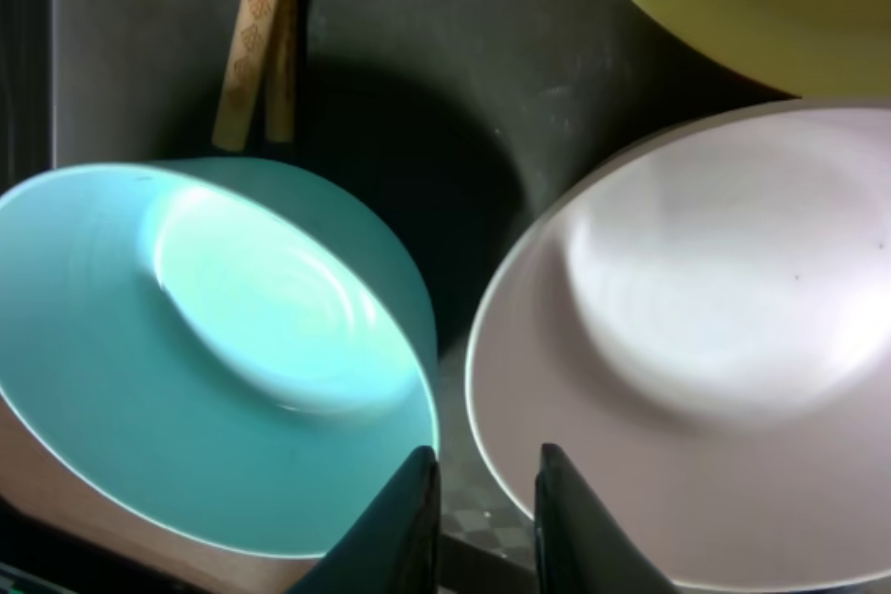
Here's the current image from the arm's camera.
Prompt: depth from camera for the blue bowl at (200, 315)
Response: 177 mm

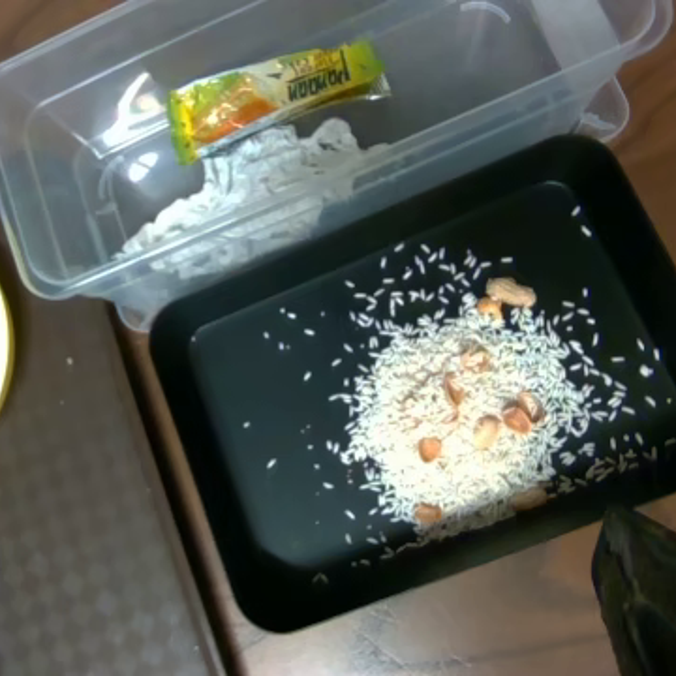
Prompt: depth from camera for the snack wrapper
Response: 366 mm

